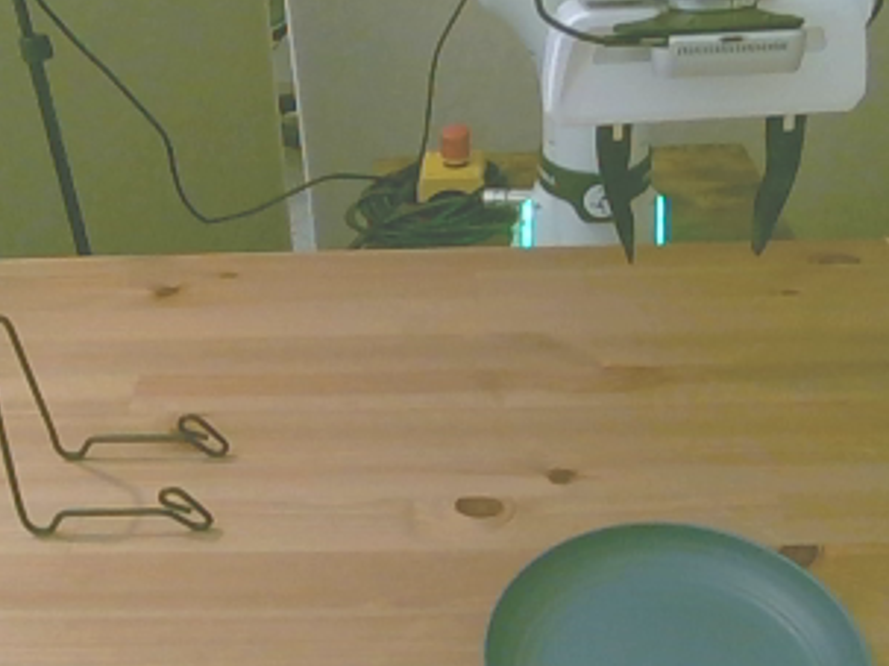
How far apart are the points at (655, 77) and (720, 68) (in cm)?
3.9
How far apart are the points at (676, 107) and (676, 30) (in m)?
0.047
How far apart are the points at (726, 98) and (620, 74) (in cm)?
6.7
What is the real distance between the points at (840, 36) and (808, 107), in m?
0.045
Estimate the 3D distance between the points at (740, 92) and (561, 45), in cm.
11.6
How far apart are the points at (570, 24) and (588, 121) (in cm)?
6.3
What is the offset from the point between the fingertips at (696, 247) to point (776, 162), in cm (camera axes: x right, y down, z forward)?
4.1, -5.1, -3.9
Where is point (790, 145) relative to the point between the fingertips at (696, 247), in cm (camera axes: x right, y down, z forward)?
4.9, -6.2, -4.5
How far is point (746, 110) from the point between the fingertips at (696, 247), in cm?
10.3
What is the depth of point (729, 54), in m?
0.695
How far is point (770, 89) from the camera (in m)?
0.702
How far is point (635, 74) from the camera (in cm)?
69.8
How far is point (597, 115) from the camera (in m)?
0.710
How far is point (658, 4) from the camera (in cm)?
66.3
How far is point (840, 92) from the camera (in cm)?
70.3
